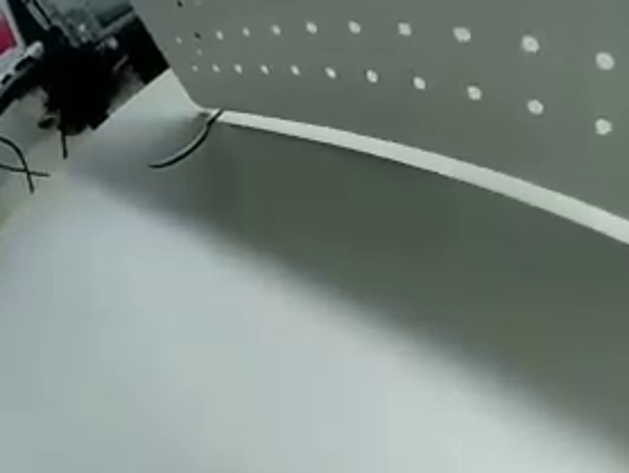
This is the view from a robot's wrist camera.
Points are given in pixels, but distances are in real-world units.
- Find the distance between pixel (426, 358) and pixel (243, 338).
- 7.9 centimeters.
- Figure out the depth difference between pixel (243, 338) and the closer pixel (426, 358)
- 3.7 centimeters.
- Which is the far one, pixel (600, 84) or pixel (175, 322)?
- Pixel (175, 322).
- What's the spatial distance between pixel (562, 410) and pixel (485, 469)?
- 3.2 centimeters.
- How far apart, point to point, are pixel (326, 220) and pixel (600, 84)?
- 13.7 centimeters.
- Pixel (485, 469): less than 30 centimeters from camera?
- Yes.
- If I'm looking through this camera, how far away is pixel (326, 220)?
- 22.9 centimeters.
